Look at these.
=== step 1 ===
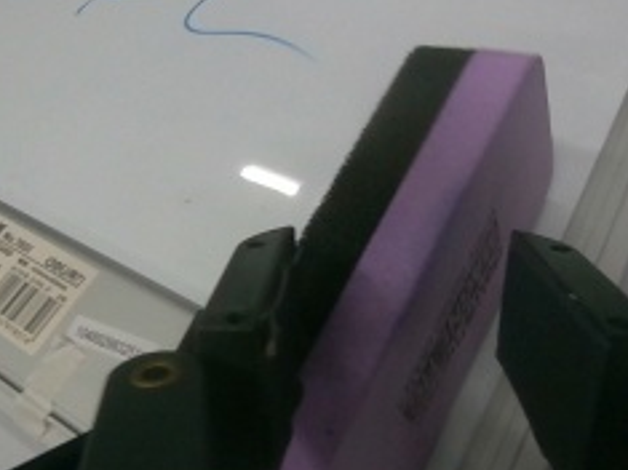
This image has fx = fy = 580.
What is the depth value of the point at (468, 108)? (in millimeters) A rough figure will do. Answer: 107
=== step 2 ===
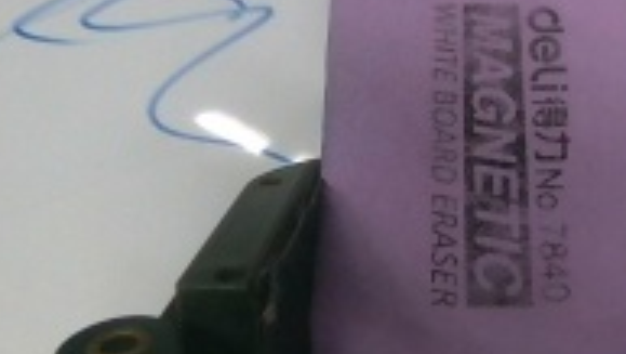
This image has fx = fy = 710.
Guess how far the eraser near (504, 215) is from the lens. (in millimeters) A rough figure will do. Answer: 86
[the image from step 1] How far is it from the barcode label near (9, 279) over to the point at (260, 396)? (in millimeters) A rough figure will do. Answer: 145
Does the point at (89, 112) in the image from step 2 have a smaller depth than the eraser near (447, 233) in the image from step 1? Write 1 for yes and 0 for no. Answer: 0
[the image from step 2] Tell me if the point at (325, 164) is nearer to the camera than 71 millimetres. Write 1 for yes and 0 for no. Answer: 0
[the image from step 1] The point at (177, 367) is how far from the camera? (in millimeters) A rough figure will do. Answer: 70
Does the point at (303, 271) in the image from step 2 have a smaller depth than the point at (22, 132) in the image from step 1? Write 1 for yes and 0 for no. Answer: 1
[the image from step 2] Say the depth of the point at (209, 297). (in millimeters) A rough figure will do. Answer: 71
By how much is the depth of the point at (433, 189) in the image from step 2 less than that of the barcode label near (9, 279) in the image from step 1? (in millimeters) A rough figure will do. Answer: 98
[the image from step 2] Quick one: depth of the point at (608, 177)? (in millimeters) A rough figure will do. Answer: 85
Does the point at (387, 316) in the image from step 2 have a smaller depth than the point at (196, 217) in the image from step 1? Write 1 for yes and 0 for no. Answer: 1
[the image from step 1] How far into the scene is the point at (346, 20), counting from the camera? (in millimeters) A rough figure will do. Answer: 217
